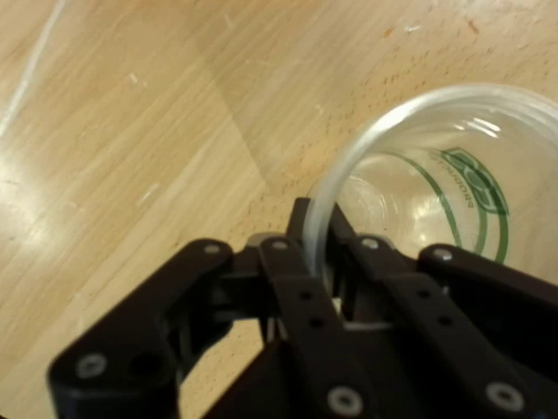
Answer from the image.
Input: Need to know if the surface at x=394, y=290 is further from the camera than the surface at x=9, y=148.
Output: No
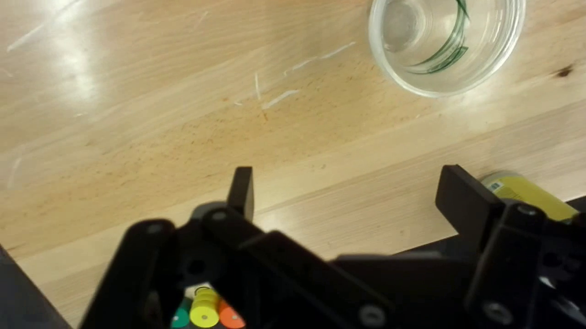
Input: Need to know if the surface at x=391, y=16 is further from the camera than the surface at x=569, y=190.
Output: No
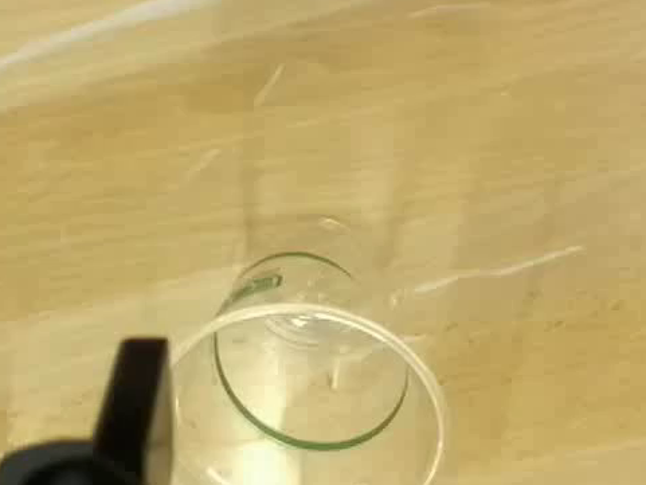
Input: Need to know if the surface at x=617, y=20 is further from the camera than the surface at x=219, y=431.
Output: No
